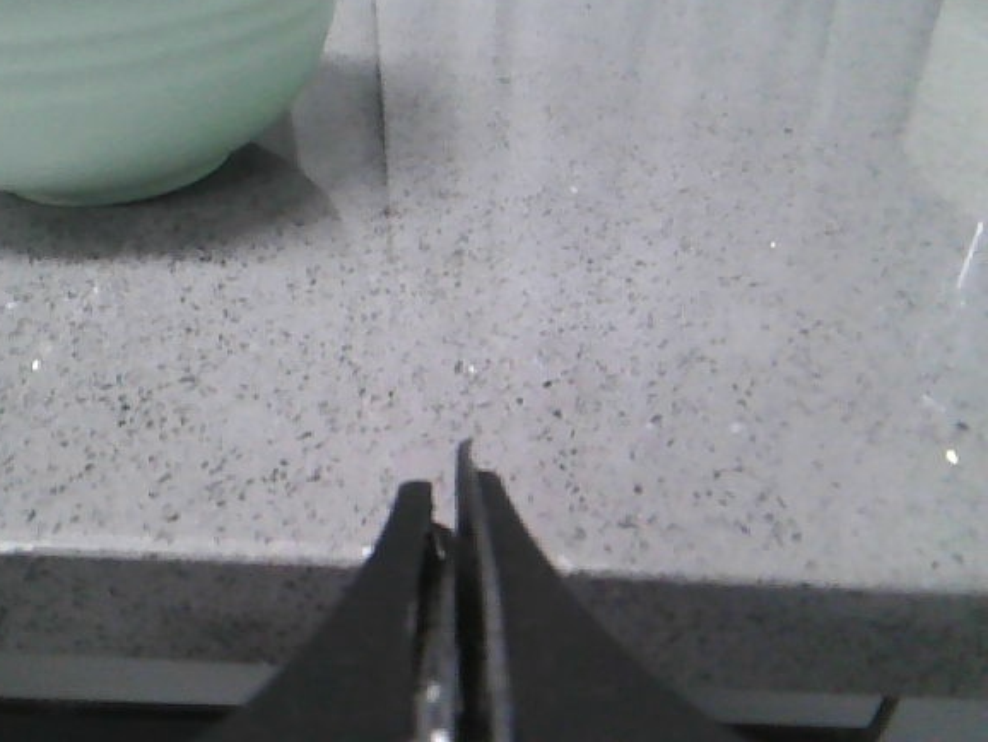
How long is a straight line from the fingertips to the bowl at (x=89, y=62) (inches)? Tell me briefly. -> Around 7 in to the bowl at (x=89, y=62).
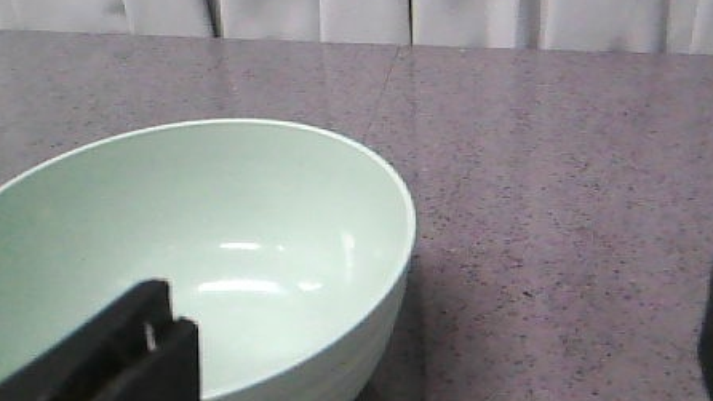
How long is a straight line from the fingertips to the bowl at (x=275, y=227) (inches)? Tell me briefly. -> Around 13 in to the bowl at (x=275, y=227).
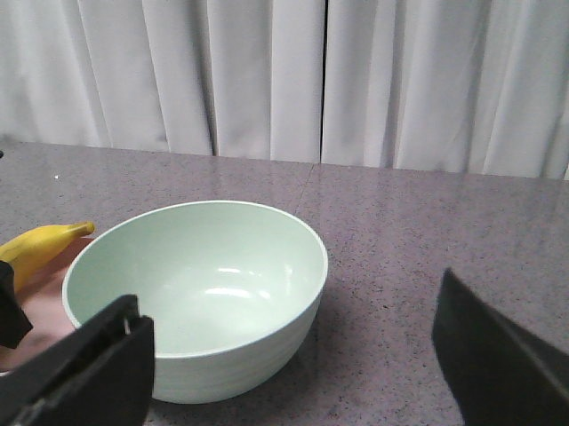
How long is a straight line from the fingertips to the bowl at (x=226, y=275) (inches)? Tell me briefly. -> Around 13 in to the bowl at (x=226, y=275).
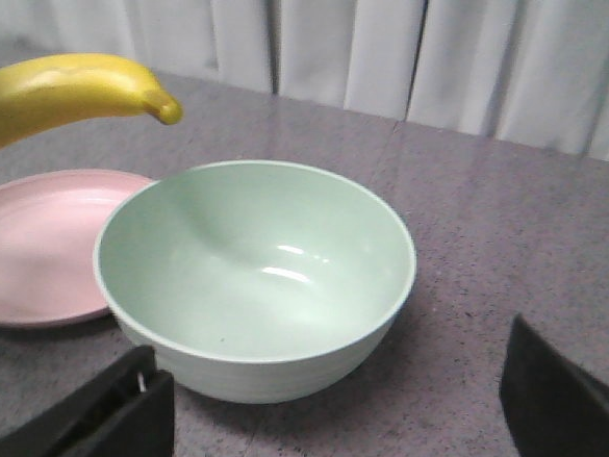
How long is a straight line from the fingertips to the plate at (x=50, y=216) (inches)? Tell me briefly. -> Around 17 in to the plate at (x=50, y=216).
